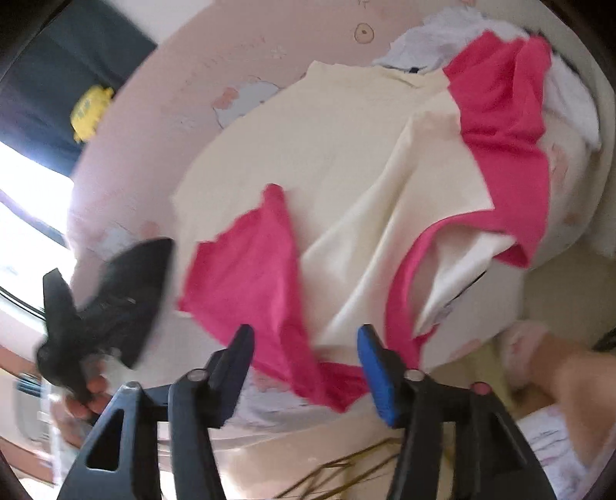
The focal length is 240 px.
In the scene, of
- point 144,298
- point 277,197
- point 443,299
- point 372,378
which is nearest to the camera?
point 372,378

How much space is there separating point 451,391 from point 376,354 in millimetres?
35

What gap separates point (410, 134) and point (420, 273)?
0.142 m

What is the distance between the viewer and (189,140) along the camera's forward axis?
576 mm

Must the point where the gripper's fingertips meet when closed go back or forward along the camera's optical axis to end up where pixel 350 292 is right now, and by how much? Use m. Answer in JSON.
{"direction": "forward", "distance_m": 0.063}

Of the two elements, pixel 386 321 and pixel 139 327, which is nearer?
pixel 386 321

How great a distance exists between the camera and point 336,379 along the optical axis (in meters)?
0.174

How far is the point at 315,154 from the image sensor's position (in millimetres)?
312

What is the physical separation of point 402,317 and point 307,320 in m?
0.080

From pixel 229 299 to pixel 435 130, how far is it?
11.90 inches

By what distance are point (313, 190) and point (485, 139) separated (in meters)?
0.208

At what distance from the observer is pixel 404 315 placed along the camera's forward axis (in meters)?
0.160

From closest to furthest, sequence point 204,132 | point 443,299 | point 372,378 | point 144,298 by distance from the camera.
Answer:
1. point 372,378
2. point 443,299
3. point 144,298
4. point 204,132

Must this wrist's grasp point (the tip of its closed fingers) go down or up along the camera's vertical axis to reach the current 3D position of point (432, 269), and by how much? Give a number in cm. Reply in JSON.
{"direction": "up", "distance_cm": 3.0}

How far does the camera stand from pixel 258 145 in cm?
43.8

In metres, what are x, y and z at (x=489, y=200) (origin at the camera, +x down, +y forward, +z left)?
(-0.051, 0.152, -0.154)

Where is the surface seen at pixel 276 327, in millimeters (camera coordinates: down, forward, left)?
(55, 190, 25)

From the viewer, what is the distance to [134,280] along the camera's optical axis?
436 millimetres

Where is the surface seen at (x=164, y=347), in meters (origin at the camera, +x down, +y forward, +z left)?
(0.155, 0.351, 0.256)

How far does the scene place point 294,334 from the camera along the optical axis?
184 millimetres

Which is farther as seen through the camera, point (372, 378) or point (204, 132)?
point (204, 132)

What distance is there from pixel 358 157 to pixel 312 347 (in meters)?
0.217

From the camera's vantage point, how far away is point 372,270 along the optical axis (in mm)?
178

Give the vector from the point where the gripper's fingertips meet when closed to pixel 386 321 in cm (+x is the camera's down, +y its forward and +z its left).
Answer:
(0.9, 4.1, -5.9)

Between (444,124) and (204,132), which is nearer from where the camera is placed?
(444,124)

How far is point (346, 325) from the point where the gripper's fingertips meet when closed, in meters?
0.056

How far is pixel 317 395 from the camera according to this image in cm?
15.9
